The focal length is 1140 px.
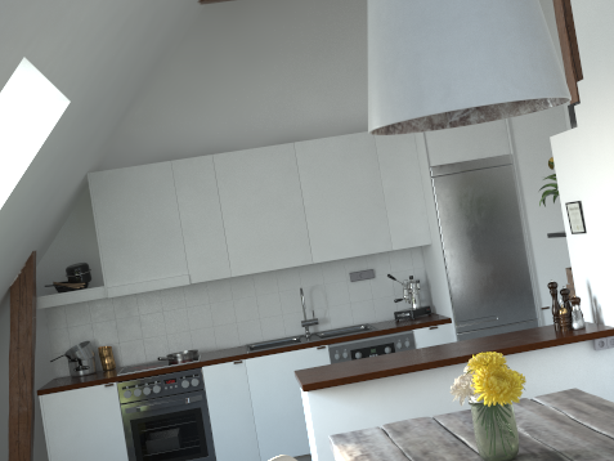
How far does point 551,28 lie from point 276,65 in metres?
2.14

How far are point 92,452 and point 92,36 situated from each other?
130 inches

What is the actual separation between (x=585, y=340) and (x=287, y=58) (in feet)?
12.9

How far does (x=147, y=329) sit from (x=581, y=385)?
12.8 ft

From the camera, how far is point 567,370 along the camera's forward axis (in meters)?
5.92

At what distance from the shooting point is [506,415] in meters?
3.81

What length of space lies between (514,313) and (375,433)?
360 cm

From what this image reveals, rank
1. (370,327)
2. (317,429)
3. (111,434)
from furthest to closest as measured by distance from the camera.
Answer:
1. (370,327)
2. (111,434)
3. (317,429)

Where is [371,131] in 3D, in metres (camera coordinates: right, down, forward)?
(0.22, -0.34, 3.90)

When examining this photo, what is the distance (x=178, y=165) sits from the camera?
8.37m

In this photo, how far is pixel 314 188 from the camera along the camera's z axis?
8432 millimetres

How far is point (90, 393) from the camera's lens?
8.02m

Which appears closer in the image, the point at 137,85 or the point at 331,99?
the point at 137,85

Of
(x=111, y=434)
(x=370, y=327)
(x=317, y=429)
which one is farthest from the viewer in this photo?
(x=370, y=327)

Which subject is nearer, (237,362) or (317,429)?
(317,429)

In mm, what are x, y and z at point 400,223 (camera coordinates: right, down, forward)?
(701, -53, 8471)

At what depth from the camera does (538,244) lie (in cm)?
825

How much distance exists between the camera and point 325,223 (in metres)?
8.43

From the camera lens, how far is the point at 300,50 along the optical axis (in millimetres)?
8913

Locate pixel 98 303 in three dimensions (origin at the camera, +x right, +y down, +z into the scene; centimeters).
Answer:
(-156, 54, 877)

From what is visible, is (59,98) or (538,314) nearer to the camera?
(59,98)

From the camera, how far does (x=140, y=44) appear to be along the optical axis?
7.29 m

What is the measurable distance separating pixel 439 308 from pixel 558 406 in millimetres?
3918
